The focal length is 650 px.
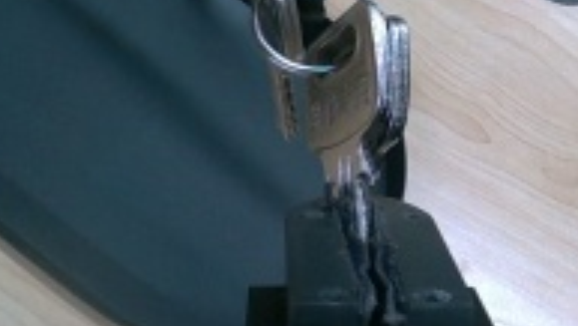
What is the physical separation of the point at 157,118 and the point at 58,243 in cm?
6.8

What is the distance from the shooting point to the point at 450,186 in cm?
29.6

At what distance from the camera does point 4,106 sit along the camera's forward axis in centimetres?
28.7

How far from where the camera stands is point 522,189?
0.298 m

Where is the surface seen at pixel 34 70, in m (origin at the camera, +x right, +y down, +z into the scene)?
(-0.112, -0.040, 0.292)

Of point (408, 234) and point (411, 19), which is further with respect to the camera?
point (411, 19)

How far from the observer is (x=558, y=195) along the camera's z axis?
29.9 cm

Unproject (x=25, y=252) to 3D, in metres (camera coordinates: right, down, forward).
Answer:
(-0.111, 0.038, 0.274)

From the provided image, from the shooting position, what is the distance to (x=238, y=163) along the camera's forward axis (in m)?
0.288

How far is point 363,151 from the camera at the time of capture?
105 millimetres

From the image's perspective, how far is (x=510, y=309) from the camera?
284mm

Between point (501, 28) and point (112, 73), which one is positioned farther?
point (501, 28)

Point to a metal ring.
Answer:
(312, 19)

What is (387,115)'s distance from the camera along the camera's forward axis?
0.327 ft

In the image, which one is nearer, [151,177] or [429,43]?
[151,177]

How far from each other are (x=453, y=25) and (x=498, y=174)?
7.5 cm

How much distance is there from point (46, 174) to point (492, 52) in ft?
0.695

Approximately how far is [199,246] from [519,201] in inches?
5.78
